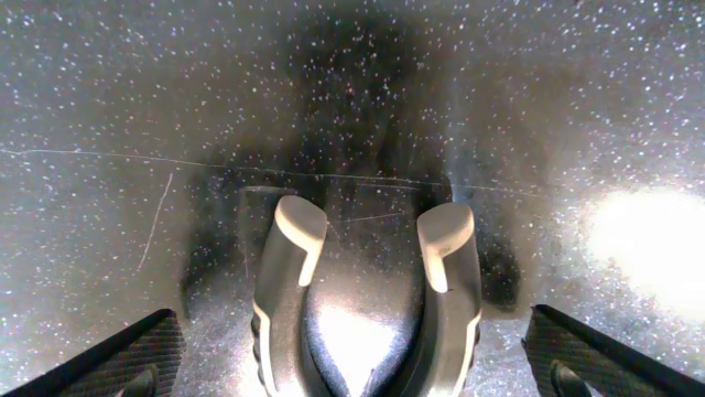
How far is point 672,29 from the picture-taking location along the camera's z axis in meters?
0.078

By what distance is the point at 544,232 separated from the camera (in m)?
0.095

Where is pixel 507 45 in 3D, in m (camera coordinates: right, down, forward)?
(0.036, -0.034, 0.079)

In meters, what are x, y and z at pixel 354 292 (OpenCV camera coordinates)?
(0.002, 0.026, 0.101)

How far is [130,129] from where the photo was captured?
84 mm

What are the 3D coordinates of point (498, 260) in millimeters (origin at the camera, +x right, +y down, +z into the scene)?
(42, 17, 98)

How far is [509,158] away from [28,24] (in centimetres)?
11.2

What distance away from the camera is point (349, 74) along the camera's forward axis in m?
0.080

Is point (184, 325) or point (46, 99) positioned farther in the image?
point (184, 325)

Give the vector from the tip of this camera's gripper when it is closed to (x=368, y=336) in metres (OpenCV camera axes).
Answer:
(0.007, 0.005, 0.010)

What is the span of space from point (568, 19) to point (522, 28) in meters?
0.010

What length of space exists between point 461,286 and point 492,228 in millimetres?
22

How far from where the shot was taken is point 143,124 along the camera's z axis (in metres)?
0.083

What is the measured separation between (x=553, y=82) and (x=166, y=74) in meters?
0.088

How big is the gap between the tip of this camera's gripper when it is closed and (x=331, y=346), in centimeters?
1.4

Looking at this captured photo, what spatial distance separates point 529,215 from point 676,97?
0.042 m

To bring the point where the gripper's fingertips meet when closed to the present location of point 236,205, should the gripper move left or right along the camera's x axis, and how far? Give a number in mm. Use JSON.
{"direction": "left", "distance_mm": 28}

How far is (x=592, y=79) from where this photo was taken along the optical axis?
0.267 ft

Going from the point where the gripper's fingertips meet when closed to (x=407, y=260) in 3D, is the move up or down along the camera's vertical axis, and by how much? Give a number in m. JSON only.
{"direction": "up", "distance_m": 0.019}

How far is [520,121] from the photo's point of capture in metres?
0.085

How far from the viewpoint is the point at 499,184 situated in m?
0.090

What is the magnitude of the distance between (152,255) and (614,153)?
0.122 meters

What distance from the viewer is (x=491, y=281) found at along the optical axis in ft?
0.328

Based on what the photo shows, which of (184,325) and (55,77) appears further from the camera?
(184,325)
